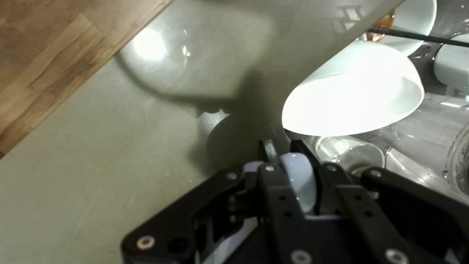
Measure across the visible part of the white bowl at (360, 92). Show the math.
Actual span ≈ 15.2 cm
Edge pixels: (307, 134), (407, 58)
Span in pixels = √((407 − 307)² + (134 − 58)²) = 126 px
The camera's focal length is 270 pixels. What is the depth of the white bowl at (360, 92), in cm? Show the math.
Distance = focal length × actual span ÷ span in pixels = 270 × 15.2 ÷ 126 = 32.6 cm
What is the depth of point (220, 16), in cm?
16.8
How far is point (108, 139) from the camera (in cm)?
19.0
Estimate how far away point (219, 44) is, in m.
0.174
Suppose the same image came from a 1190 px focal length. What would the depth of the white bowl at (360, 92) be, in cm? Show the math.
Distance = focal length × actual span ÷ span in pixels = 1190 × 15.2 ÷ 126 = 143.6 cm
